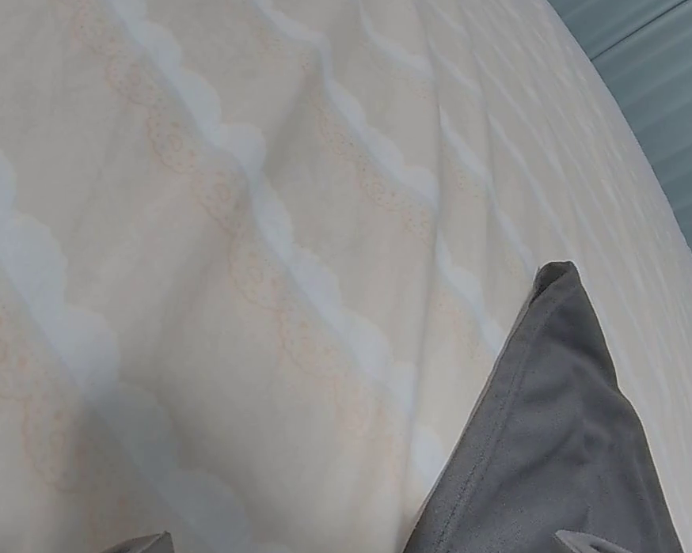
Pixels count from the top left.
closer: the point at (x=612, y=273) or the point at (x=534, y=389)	The point at (x=534, y=389).
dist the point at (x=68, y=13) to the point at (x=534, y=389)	259mm.
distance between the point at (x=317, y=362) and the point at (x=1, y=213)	103mm.
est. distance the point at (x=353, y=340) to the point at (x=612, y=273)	336mm.
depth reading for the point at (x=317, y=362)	133mm.
